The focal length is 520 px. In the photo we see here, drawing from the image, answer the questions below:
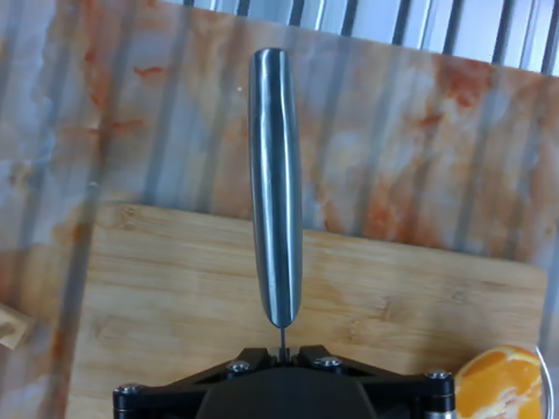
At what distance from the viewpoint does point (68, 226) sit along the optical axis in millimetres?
394

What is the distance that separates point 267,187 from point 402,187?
0.264 m

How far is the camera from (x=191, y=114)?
400 mm

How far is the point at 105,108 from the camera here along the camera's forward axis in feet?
1.300

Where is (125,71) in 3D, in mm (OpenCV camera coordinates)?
(-115, -103, 397)

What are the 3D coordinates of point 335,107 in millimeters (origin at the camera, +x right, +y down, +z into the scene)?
(44, -78, 406)

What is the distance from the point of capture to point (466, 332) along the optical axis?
39.2 centimetres

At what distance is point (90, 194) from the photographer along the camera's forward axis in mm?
395

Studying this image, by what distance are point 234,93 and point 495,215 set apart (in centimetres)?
22.4

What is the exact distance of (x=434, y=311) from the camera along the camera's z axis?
0.391 metres

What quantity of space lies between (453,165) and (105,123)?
26.8 cm

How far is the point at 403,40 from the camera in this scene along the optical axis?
40.9 cm

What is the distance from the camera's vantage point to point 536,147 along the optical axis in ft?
1.356

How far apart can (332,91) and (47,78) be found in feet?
0.697

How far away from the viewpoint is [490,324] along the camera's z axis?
394mm

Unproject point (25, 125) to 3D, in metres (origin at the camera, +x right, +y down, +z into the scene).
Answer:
(-0.187, -0.062, 0.393)

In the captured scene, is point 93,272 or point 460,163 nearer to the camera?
point 93,272

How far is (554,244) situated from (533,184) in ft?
0.167

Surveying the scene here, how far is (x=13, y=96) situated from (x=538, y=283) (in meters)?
0.416

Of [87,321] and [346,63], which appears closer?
[87,321]

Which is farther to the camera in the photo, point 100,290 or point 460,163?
point 460,163
